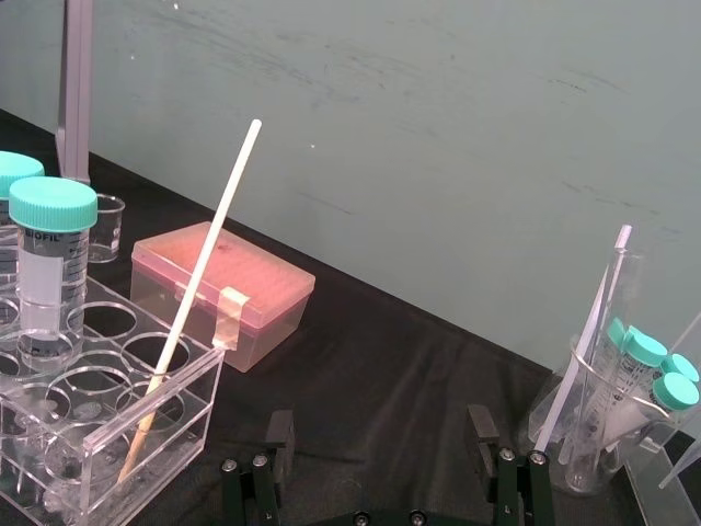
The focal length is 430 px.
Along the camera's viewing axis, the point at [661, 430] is 0.299 m out.
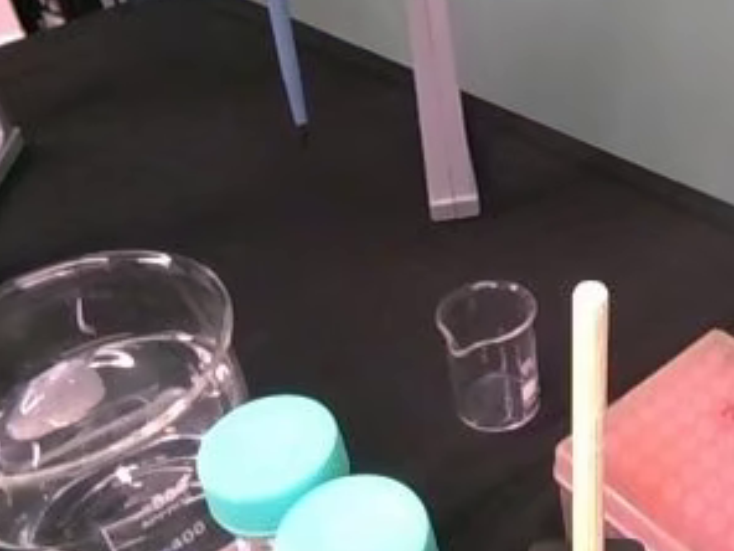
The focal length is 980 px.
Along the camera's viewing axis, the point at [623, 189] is 0.519 m out.
